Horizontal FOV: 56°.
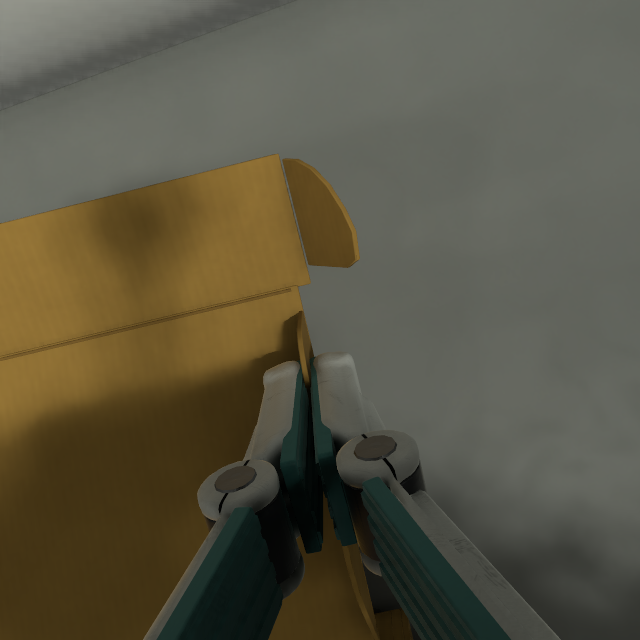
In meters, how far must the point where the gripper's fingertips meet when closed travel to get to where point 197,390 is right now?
0.05

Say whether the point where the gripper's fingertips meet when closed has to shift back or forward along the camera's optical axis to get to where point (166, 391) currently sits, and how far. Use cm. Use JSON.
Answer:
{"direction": "forward", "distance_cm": 3.1}

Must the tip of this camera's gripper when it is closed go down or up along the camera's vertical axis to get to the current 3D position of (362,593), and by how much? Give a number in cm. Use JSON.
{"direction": "down", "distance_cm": 5.1}

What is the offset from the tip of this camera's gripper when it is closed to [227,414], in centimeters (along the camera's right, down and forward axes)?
(-3.0, 0.4, 2.9)

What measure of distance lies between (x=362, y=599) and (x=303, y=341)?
74 millimetres

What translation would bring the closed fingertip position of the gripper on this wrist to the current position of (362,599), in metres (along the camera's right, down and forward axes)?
(0.013, 0.051, -0.002)

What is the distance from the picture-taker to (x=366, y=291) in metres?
0.26

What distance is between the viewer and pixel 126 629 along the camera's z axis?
7.84 inches

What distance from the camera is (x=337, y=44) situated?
0.28 meters

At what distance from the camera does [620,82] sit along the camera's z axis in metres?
0.26

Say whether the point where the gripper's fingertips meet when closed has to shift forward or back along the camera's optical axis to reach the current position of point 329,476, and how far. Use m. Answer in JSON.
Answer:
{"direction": "back", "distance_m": 0.042}

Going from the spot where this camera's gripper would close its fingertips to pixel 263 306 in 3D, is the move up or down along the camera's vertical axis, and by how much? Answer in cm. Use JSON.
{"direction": "up", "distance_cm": 3.2}

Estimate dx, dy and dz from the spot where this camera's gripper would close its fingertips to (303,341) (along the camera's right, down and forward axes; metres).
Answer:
(-0.004, -0.021, 0.004)

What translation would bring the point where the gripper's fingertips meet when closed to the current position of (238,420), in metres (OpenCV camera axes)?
(-0.026, 0.006, 0.029)

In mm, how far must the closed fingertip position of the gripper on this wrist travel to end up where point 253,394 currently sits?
36

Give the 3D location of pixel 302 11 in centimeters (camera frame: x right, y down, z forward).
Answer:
(-0.8, -14.5, 28.2)

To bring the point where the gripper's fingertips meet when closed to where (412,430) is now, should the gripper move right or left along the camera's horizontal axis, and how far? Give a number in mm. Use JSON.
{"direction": "right", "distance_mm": 39}

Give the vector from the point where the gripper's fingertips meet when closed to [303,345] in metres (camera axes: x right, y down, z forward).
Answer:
(-0.004, -0.020, 0.002)
